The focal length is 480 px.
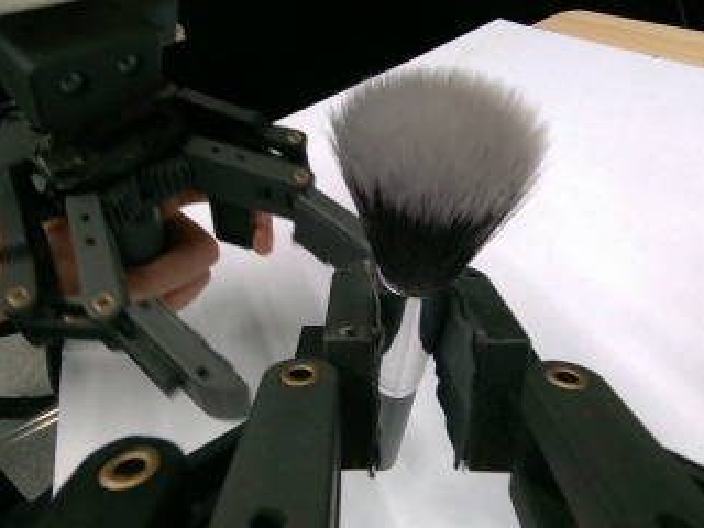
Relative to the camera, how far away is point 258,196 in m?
0.18

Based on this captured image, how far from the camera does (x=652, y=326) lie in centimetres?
21.5

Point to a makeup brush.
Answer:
(432,181)

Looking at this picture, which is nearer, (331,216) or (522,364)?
(522,364)

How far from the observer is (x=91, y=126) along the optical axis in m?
0.17

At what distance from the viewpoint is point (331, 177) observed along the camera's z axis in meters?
0.39

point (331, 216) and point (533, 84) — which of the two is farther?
point (533, 84)

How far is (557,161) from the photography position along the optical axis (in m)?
0.32

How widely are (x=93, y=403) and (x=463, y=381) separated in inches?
10.53

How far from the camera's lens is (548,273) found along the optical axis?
0.26 meters

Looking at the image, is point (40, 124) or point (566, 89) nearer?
point (40, 124)

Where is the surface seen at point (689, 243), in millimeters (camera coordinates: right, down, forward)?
(174, -11, 243)

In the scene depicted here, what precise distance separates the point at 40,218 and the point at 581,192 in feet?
0.92

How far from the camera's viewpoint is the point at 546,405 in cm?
6.1

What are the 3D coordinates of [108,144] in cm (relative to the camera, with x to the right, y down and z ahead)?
(-8.6, -4.3, 17.0)

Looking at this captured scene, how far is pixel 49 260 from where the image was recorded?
0.15m

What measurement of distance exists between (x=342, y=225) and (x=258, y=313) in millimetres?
150

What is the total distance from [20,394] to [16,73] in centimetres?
121.6
